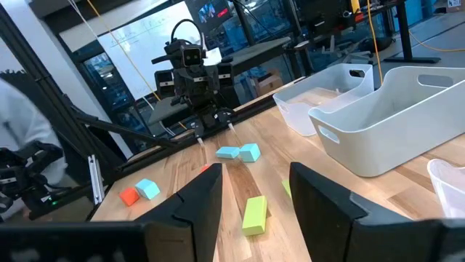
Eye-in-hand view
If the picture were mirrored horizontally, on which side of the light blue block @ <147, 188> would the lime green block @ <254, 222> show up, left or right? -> left
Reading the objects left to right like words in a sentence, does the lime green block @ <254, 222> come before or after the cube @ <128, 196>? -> after
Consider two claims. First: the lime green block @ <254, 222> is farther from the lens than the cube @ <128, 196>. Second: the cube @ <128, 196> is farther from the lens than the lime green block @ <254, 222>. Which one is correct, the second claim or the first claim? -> the second claim
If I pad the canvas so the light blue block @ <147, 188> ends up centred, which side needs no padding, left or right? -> right
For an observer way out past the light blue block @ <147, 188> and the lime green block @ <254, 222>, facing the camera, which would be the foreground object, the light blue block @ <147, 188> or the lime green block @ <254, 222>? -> the light blue block
